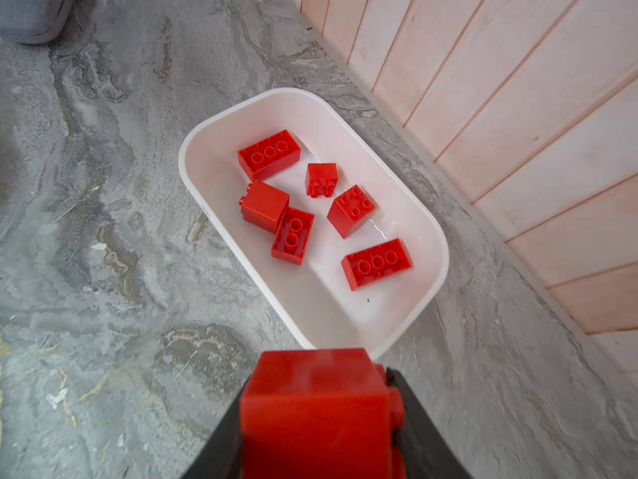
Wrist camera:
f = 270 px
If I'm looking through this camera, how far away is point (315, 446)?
69 millimetres from the camera.

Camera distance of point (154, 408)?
I'd say 219 millimetres.

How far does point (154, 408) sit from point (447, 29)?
My estimate is 464 millimetres.

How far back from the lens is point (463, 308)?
Around 298 millimetres.

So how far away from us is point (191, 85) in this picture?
It's 344 millimetres away.

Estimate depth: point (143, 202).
About 278 millimetres.

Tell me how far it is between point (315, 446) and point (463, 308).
Roughly 282 millimetres.

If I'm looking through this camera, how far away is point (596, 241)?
I'd say 288 millimetres.

